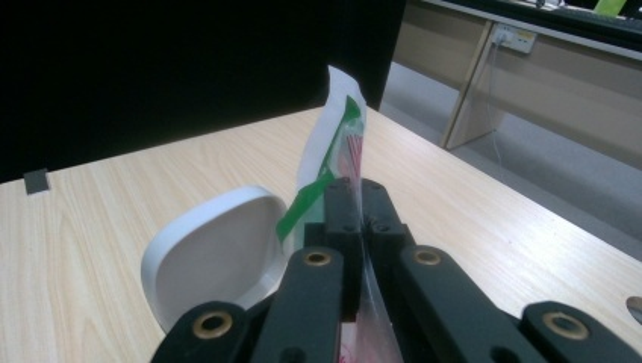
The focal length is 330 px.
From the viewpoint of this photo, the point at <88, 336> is 260 millimeters away.
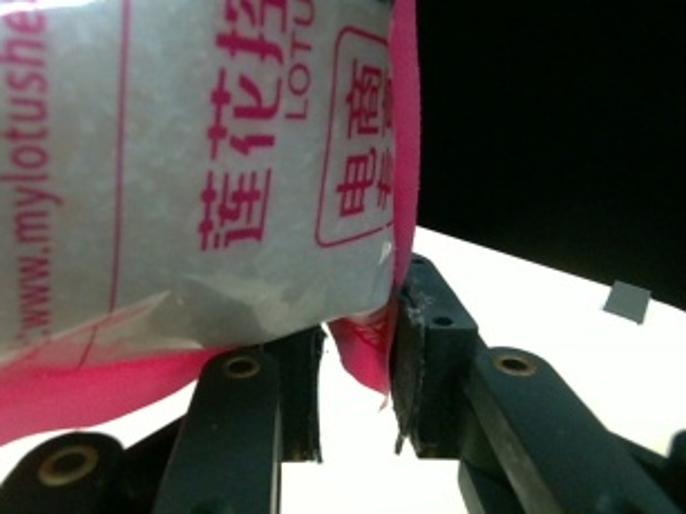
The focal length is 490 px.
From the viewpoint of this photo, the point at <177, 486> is 50 millimeters away.
